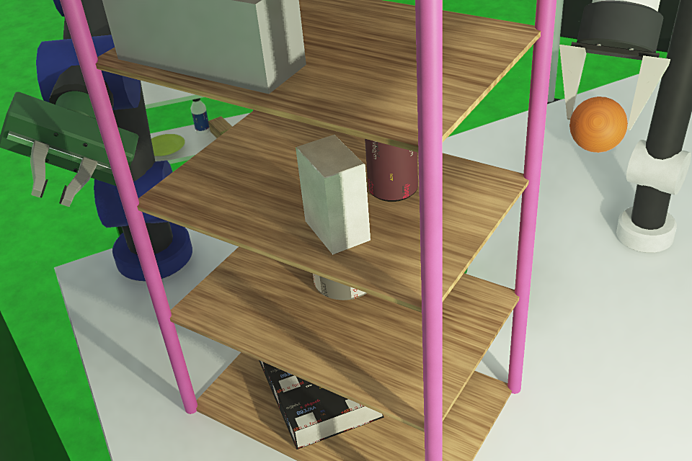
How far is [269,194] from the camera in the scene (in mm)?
865

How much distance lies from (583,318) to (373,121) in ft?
2.130

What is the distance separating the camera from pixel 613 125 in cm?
85.0

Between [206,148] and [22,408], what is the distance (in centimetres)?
55.7

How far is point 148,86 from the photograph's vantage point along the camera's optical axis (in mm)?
2935

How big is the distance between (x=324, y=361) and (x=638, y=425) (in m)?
0.419

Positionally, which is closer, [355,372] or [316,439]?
[355,372]

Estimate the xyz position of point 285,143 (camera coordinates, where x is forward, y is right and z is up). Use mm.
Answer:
(944, -71, 102)

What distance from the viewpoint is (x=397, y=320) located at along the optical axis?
3.078ft

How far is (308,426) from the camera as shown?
3.254 ft

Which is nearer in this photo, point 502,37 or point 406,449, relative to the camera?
point 502,37

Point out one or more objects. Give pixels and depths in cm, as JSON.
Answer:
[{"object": "box", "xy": [334, 193], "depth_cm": 73.5}]

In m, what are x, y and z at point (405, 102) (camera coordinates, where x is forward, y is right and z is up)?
(0.659, 0.049, 0.105)

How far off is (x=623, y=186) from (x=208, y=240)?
73.0 cm

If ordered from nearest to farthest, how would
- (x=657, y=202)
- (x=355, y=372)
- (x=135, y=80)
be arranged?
(x=355, y=372)
(x=135, y=80)
(x=657, y=202)

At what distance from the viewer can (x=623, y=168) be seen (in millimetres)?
1445

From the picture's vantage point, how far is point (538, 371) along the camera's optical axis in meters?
1.088

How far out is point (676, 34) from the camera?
1.102 meters
